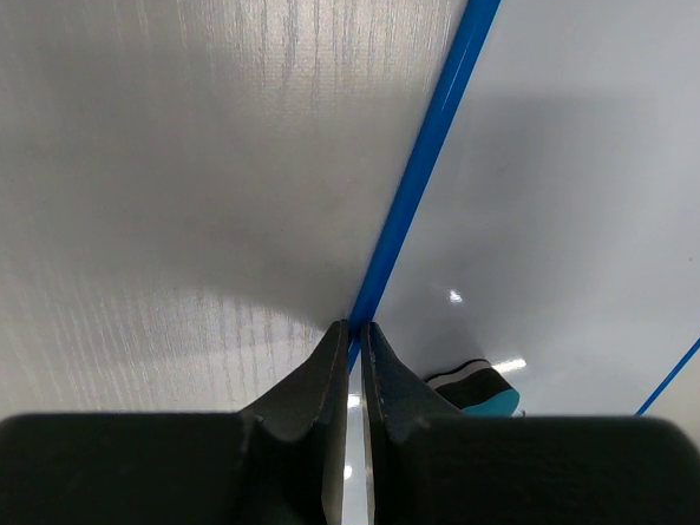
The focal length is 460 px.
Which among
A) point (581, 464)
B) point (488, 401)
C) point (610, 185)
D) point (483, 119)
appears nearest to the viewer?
point (581, 464)

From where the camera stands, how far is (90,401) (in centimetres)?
13.1

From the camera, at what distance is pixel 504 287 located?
15.7cm

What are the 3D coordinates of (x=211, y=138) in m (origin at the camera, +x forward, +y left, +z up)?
(0.102, 0.031, 0.027)

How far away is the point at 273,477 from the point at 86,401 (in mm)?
116

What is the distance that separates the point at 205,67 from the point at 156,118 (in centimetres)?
1.5

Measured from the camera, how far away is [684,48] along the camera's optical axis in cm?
12.8

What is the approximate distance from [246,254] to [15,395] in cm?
7.4

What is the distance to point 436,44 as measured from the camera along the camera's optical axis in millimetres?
106

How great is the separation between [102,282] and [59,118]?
0.131 ft

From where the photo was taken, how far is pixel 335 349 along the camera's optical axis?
0.365 feet

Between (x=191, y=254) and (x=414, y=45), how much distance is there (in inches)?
2.89

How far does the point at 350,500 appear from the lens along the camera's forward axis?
206 mm

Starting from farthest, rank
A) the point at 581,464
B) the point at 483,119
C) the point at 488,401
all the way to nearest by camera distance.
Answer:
the point at 488,401
the point at 483,119
the point at 581,464

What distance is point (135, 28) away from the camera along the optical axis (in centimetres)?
8.7

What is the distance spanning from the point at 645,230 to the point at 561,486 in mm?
169

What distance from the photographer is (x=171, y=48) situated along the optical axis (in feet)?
0.30

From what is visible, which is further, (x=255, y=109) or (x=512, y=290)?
(x=512, y=290)

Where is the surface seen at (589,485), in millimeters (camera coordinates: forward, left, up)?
(27, -15, -14)

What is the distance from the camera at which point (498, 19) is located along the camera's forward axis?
0.11m

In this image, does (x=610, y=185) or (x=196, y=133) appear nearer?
(x=196, y=133)

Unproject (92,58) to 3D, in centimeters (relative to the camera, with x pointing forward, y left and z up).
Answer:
(8.7, 4.9, 3.9)
